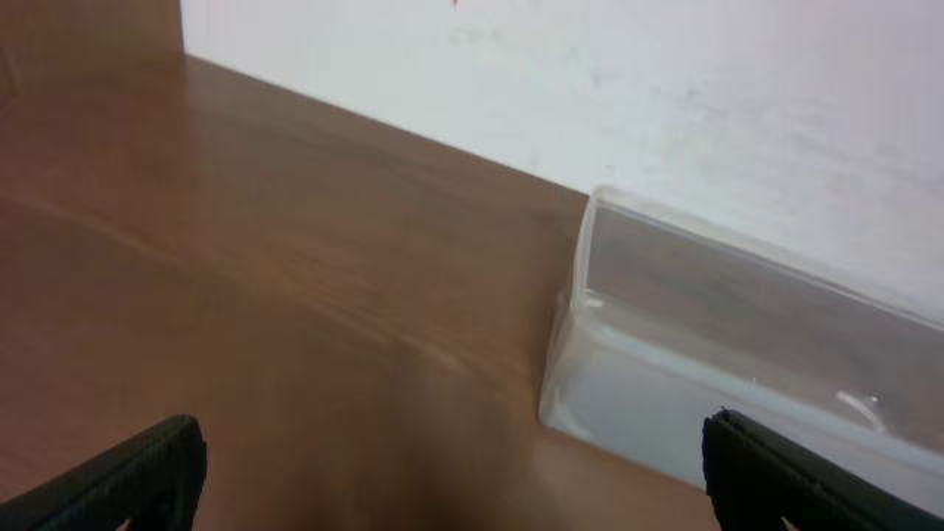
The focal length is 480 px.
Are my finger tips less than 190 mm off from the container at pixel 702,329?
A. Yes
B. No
B

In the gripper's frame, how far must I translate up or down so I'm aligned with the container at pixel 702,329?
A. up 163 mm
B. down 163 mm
B

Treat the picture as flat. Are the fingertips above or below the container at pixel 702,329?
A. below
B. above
A

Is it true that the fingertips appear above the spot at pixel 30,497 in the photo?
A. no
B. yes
B

